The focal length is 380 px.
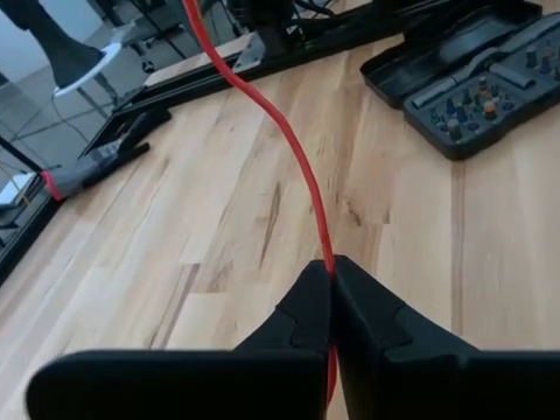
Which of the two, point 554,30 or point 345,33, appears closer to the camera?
point 554,30

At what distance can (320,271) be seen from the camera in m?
0.095

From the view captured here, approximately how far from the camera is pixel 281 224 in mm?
345

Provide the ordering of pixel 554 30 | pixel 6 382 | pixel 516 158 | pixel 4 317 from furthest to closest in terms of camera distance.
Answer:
pixel 4 317, pixel 6 382, pixel 554 30, pixel 516 158

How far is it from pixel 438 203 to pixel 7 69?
17.483ft

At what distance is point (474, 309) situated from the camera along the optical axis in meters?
0.218

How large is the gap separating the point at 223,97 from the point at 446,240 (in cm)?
43.5

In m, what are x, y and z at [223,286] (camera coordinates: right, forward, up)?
(-0.049, 0.330, -0.066)

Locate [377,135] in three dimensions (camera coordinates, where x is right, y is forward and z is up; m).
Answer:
(0.094, 0.361, 0.071)

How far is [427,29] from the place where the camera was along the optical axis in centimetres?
40.9

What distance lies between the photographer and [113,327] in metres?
0.364

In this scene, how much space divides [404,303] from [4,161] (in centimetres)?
377.9

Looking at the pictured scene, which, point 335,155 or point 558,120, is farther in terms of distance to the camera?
point 335,155

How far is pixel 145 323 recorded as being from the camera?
1.136 ft

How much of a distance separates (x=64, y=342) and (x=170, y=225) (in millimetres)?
157

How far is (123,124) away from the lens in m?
0.727

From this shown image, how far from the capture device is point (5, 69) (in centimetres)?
427.9

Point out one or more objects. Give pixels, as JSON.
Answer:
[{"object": "red cord", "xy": [326, 246]}]
